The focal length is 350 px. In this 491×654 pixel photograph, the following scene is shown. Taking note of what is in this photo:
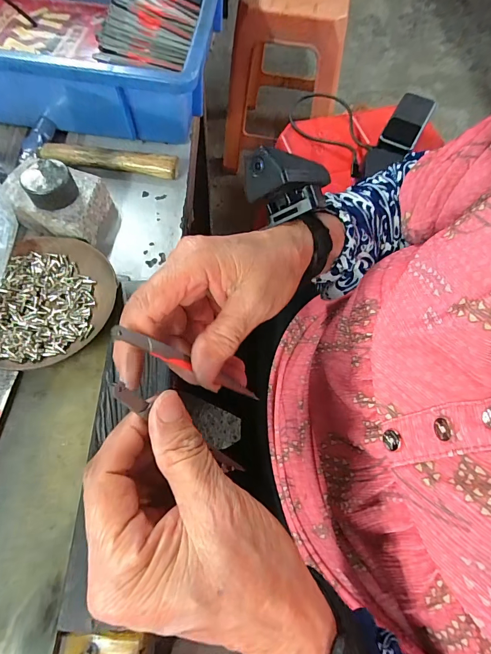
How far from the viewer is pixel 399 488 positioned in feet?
0.68

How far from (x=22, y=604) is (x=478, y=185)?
37.2 centimetres

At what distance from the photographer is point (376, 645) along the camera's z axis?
0.18m

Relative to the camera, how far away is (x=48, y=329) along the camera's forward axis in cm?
26.5

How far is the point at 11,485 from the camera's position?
0.752 feet

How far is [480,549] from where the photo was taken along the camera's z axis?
0.540 feet

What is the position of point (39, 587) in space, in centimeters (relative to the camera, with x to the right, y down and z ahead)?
(-12.0, 15.2, 20.5)

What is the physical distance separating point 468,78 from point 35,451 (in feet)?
6.97

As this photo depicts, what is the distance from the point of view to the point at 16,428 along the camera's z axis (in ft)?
0.80

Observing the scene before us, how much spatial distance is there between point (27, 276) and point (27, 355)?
0.07 meters

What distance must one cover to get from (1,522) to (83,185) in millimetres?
261

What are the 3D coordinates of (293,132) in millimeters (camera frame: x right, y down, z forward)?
(83, -333, 602)

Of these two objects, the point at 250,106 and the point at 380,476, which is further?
the point at 250,106

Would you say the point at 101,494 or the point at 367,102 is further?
the point at 367,102

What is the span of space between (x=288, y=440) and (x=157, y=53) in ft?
1.49

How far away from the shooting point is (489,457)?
17.0cm

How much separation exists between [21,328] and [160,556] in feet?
0.68

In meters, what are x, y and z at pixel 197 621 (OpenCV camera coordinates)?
(-0.017, 0.105, 0.125)

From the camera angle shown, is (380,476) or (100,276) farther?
(100,276)

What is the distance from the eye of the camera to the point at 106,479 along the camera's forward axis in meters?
0.14

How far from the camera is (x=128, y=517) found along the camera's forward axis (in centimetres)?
13.6

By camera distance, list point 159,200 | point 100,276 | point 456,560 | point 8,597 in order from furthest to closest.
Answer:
point 159,200 > point 100,276 > point 8,597 > point 456,560

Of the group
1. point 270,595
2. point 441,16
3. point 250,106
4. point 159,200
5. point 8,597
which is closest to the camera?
point 270,595
